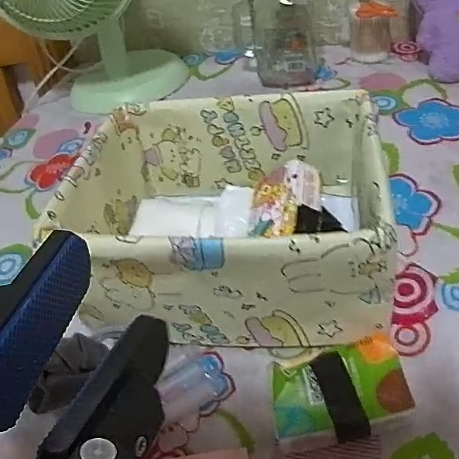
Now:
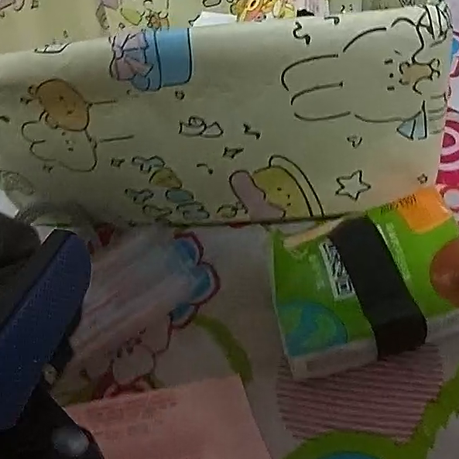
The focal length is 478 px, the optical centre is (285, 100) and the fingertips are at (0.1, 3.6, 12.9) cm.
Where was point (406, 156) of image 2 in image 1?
[366, 313]
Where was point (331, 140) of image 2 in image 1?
[314, 303]
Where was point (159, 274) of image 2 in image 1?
[193, 382]
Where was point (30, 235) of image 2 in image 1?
[102, 350]
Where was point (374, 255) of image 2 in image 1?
[339, 378]
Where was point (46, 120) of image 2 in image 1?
[119, 278]
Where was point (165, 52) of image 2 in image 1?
[207, 252]
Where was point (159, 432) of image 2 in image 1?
out of view
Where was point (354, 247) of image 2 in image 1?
[326, 372]
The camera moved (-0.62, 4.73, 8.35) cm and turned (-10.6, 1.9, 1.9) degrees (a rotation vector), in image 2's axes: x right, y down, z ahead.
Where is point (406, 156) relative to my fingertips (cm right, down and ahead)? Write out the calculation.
In image 1: (366, 313)
Lens distortion: too large to triangulate
Depth by eye ≈ 17.3 cm
Right of the camera = (x − centre x) × depth / focal length = (406 − 285) × 17.3 / 478 = 4.4 cm
Down from the camera = (y − centre y) × depth / focal length = (156 − 100) × 17.3 / 478 = 2.0 cm
Offset = (right, down, depth) − fingertips = (4.4, 2.0, 17.3) − (0.1, 3.6, 12.9) = (4.3, -1.6, 4.4) cm
Would the fingertips close on that exact spot? no
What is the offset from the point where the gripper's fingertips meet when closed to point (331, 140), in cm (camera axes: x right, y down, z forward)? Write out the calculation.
In image 1: (314, 303)
Lens distortion: too large to triangulate
Depth by eye ≈ 16.7 cm
Right of the camera = (x − centre x) × depth / focal length = (331 − 285) × 16.7 / 478 = 1.6 cm
Down from the camera = (y − centre y) × depth / focal length = (140 − 100) × 16.7 / 478 = 1.4 cm
Offset = (right, down, depth) − fingertips = (1.6, 1.4, 16.7) − (0.1, 3.6, 12.9) = (1.5, -2.2, 3.8) cm
Would the fingertips close on that exact spot? no
